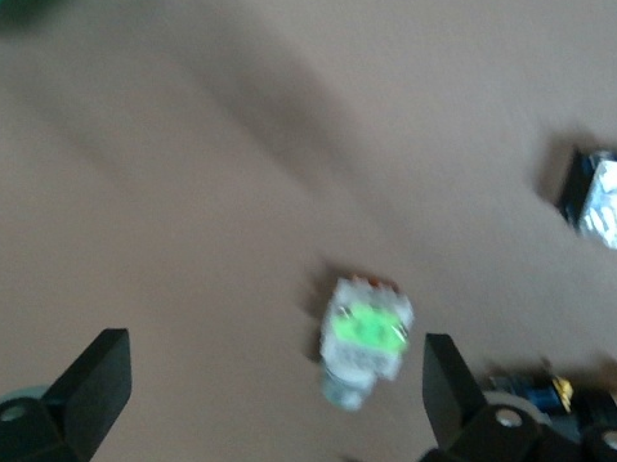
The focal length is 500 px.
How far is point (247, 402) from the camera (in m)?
0.293
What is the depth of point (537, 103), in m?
0.228
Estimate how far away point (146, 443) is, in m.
0.307
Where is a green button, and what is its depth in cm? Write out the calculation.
Position in the image: (365, 333)
Edges: (333, 317), (405, 334)
Span in the image = √((405 − 333)² + (334 − 317)²) = 74 px
Physical span ≈ 3.5 cm
Depth = focal length × physical span / span in the image = 500 × 3.5 / 74 = 23.6 cm
